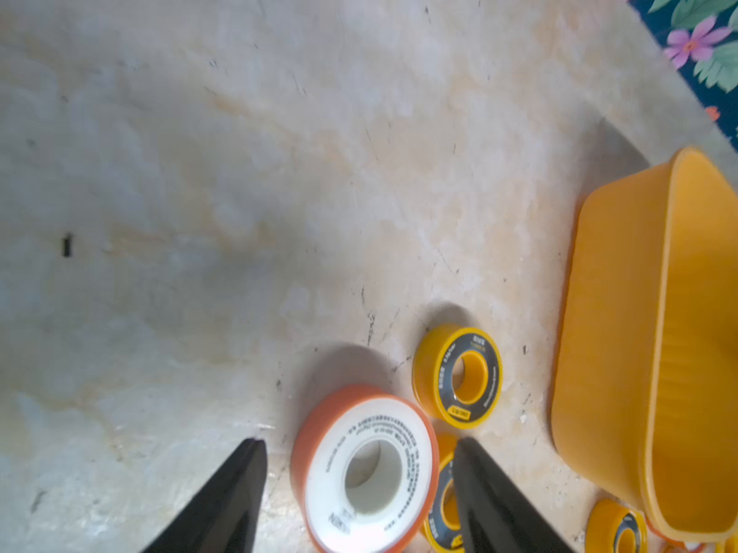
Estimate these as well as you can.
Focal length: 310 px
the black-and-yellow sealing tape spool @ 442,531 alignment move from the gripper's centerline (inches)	1.7 to the right, 4.1 down
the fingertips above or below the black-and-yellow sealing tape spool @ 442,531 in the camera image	above
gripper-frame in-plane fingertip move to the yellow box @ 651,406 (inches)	6.4 to the right, 2.1 down
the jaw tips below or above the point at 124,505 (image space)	above
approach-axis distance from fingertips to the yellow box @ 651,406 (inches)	2.5
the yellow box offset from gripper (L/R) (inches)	6.4 to the right
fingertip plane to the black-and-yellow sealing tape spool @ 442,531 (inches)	1.2
